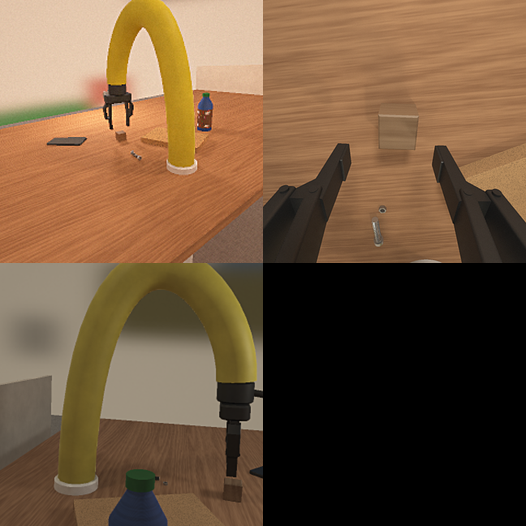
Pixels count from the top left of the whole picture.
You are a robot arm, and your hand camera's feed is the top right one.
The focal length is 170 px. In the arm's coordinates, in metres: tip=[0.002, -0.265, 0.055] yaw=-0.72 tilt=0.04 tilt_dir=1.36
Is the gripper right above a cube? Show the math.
Cube: at (398, 126)
Going straight down, the gripper lands at: (392, 140)
Error right in the image ≈ 0.004 m
Error up in the image ≈ 0.014 m
Image right, in the arm's axes = (cos(yaw), sin(yaw)) = (cos(-0.72), sin(-0.72)) = (0.752, -0.659)
Image up, in the arm's axes = (-sin(yaw), cos(yaw)) = (0.659, 0.752)
Move = error right × image right + error up × image up = 0.004 × (0.752, -0.659) + 0.014 × (0.659, 0.752) = (0.012, 0.008) m
Goal = tip + move = (0.002, -0.265) + (0.012, 0.008) = (0.014, -0.257) m
Length of the move = √(0.012² + 0.008²) = 0.014 m
Lined up (within 0.02 m)? 0.014 < 0.02, so yes
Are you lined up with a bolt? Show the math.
Bolt: at (376, 230)
Going straight down, the gripper lands at: (392, 140)
Error right in the image ≈ -0.020 m
Error up in the image ≈ -0.165 m
Image right, in the arm's axes = (cos(yaw), sin(yaw)) = (cos(-0.72), sin(-0.72)) = (0.752, -0.659)
Image up, in the arm's axes = (-sin(yaw), cos(yaw)) = (0.659, 0.752)
Move = error right × image right + error up × image up = -0.020 × (0.752, -0.659) + (-0.165) × (0.659, 0.752) = (-0.124, -0.111) m
Goal = tip + move = (0.002, -0.265) + (-0.124, -0.111) = (-0.122, -0.376) m
Length of the move = √((-0.124)² + (-0.111)²) = 0.166 m
Lined up (within 0.02 m)? 0.166 ≥ 0.02, so no
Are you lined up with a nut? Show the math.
Nut: at (382, 210)
Going straight down, the gripper lands at: (392, 140)
Error right in the image ≈ -0.013 m
Error up in the image ≈ -0.135 m
Image right, in the arm's axes = (cos(yaw), sin(yaw)) = (cos(-0.72), sin(-0.72)) = (0.752, -0.659)
Image up, in the arm's axes = (-sin(yaw), cos(yaw)) = (0.659, 0.752)
Move = error right × image right + error up × image up = -0.013 × (0.752, -0.659) + (-0.135) × (0.659, 0.752) = (-0.099, -0.093) m
Goal = tip + move = (0.002, -0.265) + (-0.099, -0.093) = (-0.097, -0.358) m
Length of the move = √((-0.099)² + (-0.093)²) = 0.136 m
Lined up (within 0.02 m)? 0.136 ≥ 0.02, so no
